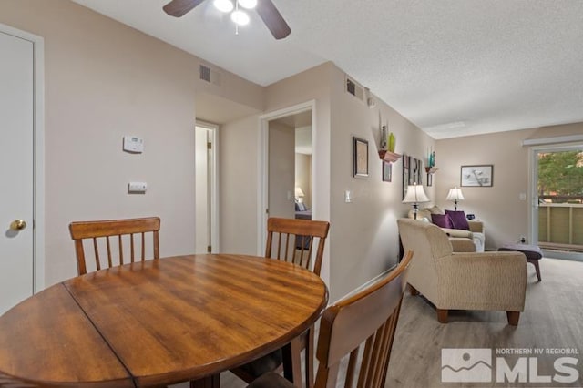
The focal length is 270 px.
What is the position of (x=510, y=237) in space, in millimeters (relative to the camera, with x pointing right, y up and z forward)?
(4229, -835, 5156)

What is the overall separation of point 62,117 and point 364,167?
2.77 meters

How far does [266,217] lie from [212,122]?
4.87 feet

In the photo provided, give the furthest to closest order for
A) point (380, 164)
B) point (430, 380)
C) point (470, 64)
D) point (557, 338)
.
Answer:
point (380, 164), point (470, 64), point (557, 338), point (430, 380)

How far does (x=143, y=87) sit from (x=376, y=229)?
2.96m

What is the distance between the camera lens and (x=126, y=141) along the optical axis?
6.70ft

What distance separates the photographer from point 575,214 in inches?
193

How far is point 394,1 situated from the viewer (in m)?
1.78

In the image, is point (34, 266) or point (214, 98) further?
point (214, 98)

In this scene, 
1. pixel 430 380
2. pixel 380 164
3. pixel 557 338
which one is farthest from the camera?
pixel 380 164

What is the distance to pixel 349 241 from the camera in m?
2.88

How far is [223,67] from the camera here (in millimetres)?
2738

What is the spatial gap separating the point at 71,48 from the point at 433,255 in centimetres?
320

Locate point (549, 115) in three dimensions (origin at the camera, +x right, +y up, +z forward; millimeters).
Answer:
(4034, 1231, 4172)

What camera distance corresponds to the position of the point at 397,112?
4105 millimetres

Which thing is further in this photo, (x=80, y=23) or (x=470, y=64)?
(x=470, y=64)

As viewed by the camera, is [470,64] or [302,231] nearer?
[302,231]

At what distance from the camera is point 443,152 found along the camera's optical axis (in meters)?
5.98

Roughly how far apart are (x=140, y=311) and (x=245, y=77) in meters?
2.69

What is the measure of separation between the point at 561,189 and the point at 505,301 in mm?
4368

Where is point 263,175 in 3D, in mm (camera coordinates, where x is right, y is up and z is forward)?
(-333, 224, 3197)

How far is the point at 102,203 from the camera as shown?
193cm

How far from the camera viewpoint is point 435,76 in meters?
2.86
